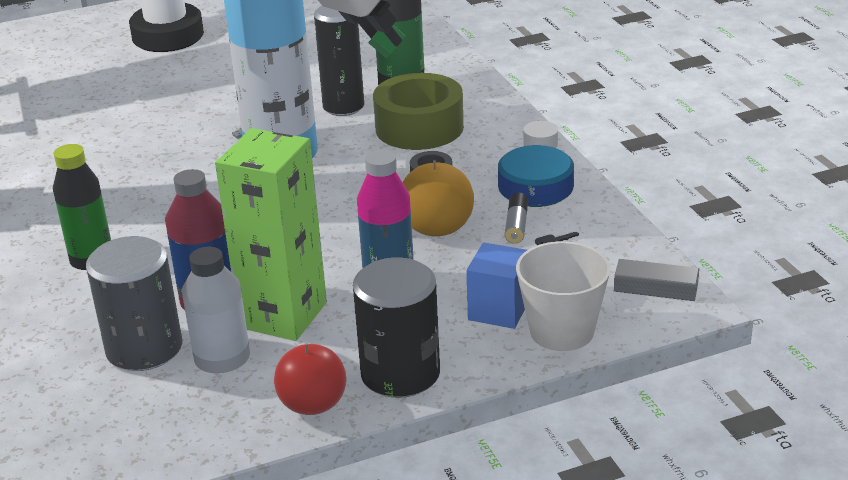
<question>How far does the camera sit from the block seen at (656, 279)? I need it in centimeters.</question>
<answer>132 centimeters</answer>
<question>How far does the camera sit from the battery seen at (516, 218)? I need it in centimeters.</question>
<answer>142 centimeters</answer>
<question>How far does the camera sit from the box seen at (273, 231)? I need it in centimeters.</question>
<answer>123 centimeters</answer>
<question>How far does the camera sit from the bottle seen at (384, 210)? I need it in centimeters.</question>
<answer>129 centimeters</answer>
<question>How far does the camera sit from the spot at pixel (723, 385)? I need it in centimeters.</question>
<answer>217 centimeters</answer>
